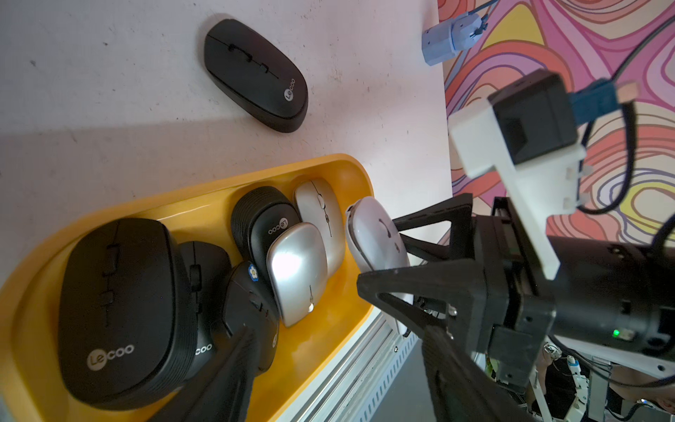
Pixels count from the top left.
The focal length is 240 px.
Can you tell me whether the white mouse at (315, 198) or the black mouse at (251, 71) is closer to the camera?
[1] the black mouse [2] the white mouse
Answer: 1
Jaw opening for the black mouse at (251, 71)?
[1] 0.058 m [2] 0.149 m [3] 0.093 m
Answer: 1
